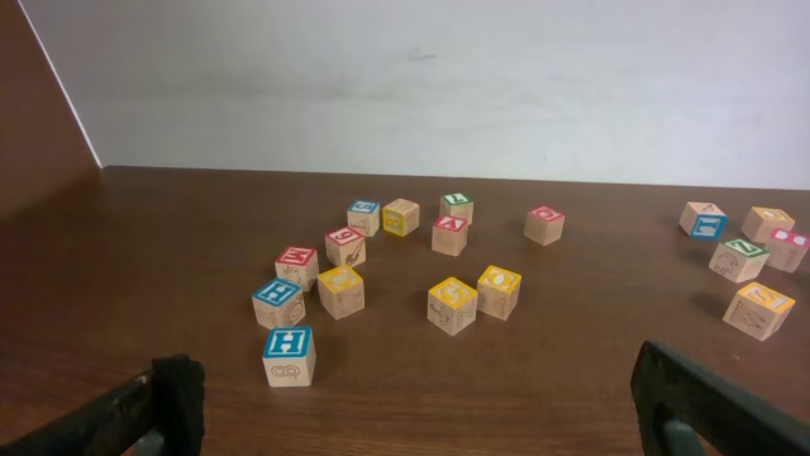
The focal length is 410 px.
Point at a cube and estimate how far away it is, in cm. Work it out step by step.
Location: (287, 356)
Endpoints: (289, 327), (289, 385)
Size in the image = 385 - 327 = 58 px
Physical size ~ 4.1 cm
Distance = focal length * physical size / size in the image = 410 * 4.1 / 58 = 29.0 cm
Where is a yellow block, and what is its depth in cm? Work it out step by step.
Location: (451, 291)
Endpoints: (438, 283), (466, 301)
Size in the image = sqrt((466 - 438)**2 + (301 - 283)**2) = 33 px
Physical size ~ 2.8 cm
Distance = focal length * physical size / size in the image = 410 * 2.8 / 33 = 34.8 cm
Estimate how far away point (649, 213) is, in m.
0.523
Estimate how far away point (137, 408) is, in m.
0.073
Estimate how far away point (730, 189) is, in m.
0.586
